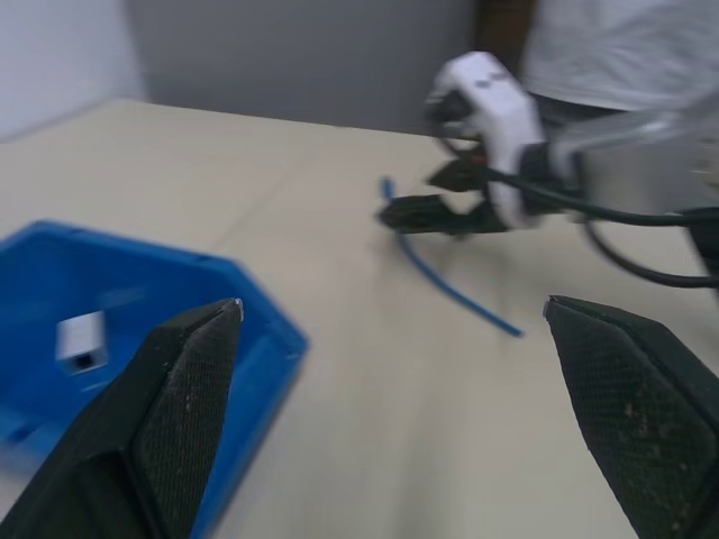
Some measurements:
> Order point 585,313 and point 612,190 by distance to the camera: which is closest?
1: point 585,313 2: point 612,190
1
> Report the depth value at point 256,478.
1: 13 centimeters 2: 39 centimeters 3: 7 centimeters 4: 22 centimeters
4
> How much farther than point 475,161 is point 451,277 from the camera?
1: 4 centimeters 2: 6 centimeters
2
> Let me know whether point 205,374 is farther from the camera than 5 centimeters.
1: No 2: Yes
2
